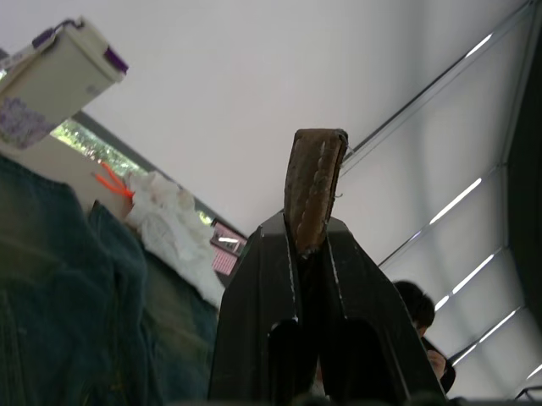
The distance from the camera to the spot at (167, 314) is 43.5 centimeters.
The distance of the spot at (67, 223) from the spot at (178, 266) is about 20.2 centimeters.
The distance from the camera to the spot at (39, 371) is 22.9 centimeters.
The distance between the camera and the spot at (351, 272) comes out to 6.5 centimeters.
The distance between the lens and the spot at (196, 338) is 45.7 centimeters.
